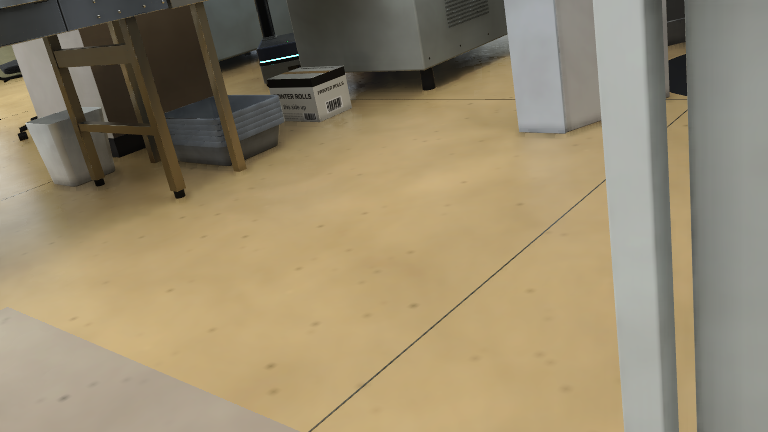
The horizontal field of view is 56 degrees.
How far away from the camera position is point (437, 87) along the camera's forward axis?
3.805 m

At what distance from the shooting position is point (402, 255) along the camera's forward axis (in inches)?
76.27

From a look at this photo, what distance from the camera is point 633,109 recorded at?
449mm

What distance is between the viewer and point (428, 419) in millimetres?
1279

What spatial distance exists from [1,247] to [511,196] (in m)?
1.831

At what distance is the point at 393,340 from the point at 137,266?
102.5cm

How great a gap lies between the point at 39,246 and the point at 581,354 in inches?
78.25

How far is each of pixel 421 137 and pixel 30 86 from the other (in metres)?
2.327

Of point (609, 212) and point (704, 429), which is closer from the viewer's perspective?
point (609, 212)

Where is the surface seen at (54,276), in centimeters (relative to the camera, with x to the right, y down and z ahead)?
(-102.6, 18.8, 226.0)

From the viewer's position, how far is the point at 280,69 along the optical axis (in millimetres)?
4656

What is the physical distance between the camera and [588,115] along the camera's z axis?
269.7 centimetres

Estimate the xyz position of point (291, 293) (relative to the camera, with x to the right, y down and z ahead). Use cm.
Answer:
(-23.5, 19.7, 184.5)

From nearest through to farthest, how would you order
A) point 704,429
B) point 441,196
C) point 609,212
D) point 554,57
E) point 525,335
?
point 609,212 → point 704,429 → point 525,335 → point 441,196 → point 554,57

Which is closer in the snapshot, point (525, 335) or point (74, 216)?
point (525, 335)

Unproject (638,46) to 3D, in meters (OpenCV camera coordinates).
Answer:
(0.151, -0.101, 0.432)

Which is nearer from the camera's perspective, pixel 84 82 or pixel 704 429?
pixel 704 429

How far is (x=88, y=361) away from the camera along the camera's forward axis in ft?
5.589

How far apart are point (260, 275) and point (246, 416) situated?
64.2 centimetres

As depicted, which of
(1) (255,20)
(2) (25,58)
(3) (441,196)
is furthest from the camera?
(1) (255,20)

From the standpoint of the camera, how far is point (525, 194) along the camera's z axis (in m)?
2.183

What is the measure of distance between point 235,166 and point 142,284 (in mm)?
998

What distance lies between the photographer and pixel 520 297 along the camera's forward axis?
5.305 ft
